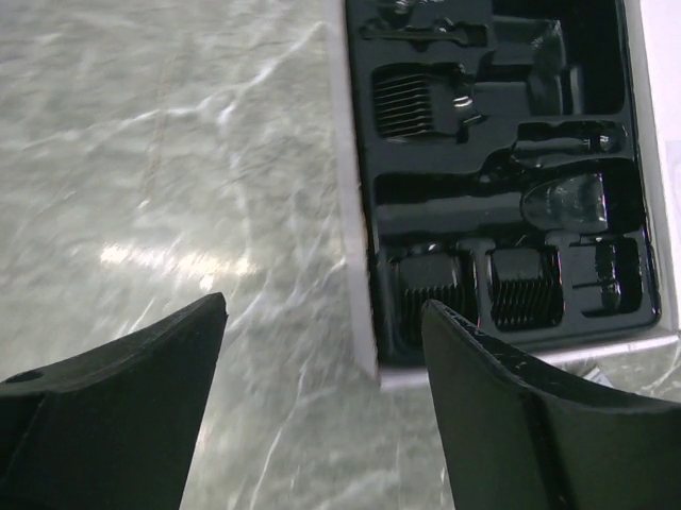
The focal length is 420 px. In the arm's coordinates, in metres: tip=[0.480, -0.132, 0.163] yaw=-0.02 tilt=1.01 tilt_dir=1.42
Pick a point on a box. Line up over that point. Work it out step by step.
Box: pixel (651, 18)
Spot straight below the gripper: (290, 306)
Offset right in the image ≈ 0.234 m
Offset up in the image ≈ 0.198 m
Image right, in the arm's axes = (cos(yaw), sin(yaw)) = (cos(-0.02), sin(-0.02)) = (1.000, -0.020)
Image up, in the arm's axes = (-sin(yaw), cos(yaw)) = (0.020, 1.000)
Move = offset right × image right + offset up × image up = 0.234 × (1.000, -0.020) + 0.198 × (0.020, 1.000) = (0.238, 0.193) m
Goal = tip + move = (0.480, -0.132) + (0.238, 0.193) = (0.718, 0.061) m
Distance to move = √(0.238² + 0.193²) = 0.306 m
Lined up before the move (within 0.02 m)? 0.306 ≥ 0.02, so no
